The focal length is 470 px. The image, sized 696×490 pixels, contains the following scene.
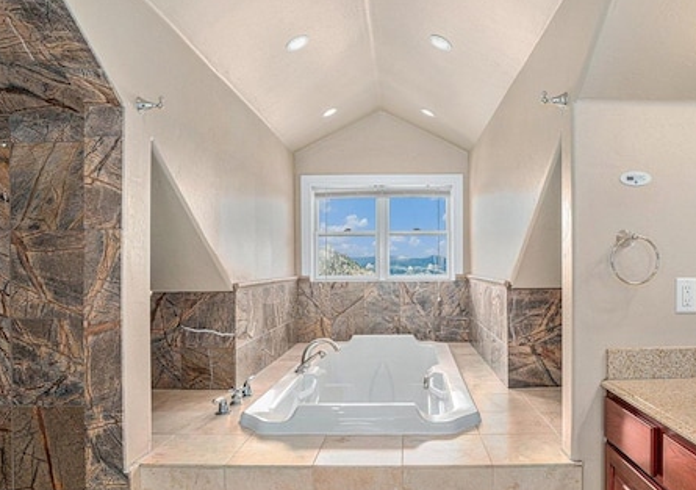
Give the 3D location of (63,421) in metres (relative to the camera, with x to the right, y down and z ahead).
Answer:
(-1.10, 0.70, 1.93)

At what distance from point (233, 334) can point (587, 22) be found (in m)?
2.39

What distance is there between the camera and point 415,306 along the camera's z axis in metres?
4.38

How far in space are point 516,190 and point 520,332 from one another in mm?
860

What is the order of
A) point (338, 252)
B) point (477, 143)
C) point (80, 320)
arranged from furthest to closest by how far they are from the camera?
point (338, 252) → point (477, 143) → point (80, 320)

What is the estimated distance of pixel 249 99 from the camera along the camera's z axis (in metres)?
3.18

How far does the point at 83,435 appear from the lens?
6.25ft

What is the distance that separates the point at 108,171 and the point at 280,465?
125cm

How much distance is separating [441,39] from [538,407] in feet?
6.68

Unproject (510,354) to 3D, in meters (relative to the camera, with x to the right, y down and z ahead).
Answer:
(1.01, 0.68, 2.79)

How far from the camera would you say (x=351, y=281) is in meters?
4.50

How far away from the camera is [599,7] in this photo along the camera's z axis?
150 cm

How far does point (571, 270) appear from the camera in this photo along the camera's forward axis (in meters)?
1.69

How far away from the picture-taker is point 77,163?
199 centimetres

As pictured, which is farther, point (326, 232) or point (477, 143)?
point (326, 232)

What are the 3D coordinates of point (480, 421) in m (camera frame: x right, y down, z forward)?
(0.64, 0.84, 2.13)

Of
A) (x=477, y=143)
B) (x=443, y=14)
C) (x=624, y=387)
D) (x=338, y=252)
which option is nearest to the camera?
(x=624, y=387)

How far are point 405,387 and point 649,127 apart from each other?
2397mm

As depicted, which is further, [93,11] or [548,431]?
[548,431]

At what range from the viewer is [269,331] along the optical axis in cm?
365

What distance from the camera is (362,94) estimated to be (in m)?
3.92

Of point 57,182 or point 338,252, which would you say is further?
point 338,252

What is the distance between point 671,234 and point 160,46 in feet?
7.07
